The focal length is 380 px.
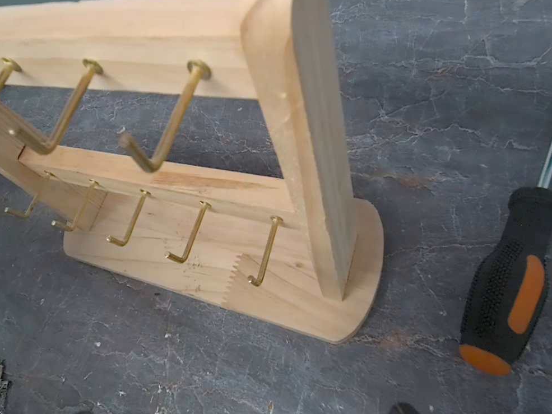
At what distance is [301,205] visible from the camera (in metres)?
0.140

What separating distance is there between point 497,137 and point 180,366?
256mm

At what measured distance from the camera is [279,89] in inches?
3.61

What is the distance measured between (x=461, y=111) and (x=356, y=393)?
7.62 inches

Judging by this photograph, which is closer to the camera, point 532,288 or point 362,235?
point 532,288

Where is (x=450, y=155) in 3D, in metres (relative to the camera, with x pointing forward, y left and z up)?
(0.270, -0.116, 0.032)

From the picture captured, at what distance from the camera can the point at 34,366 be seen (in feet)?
0.886

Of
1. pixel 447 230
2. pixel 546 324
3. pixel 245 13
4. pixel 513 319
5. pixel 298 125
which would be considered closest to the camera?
pixel 245 13

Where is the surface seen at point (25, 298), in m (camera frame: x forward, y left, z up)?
(0.299, 0.216, -0.073)

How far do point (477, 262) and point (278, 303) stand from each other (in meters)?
0.121

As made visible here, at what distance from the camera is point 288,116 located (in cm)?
9.9

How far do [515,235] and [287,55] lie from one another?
189 millimetres

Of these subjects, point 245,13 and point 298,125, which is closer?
point 245,13

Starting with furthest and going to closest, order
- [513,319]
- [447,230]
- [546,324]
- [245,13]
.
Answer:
[447,230] > [546,324] > [513,319] > [245,13]

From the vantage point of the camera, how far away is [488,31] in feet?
1.008

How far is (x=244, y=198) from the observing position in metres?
0.182

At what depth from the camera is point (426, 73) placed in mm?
303

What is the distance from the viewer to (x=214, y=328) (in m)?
0.253

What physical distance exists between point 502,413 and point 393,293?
0.076 metres

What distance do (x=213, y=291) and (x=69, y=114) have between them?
0.543 feet

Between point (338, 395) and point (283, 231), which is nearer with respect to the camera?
point (338, 395)

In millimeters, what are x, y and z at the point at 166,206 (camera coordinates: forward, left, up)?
(292, 88, 0)

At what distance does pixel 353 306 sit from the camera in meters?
0.228
